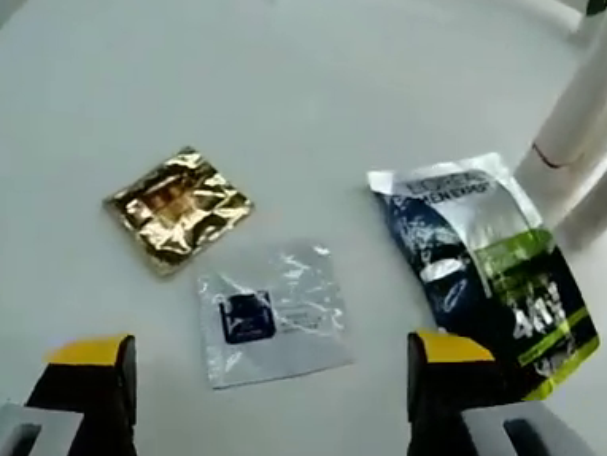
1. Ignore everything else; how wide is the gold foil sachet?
~0.059 metres
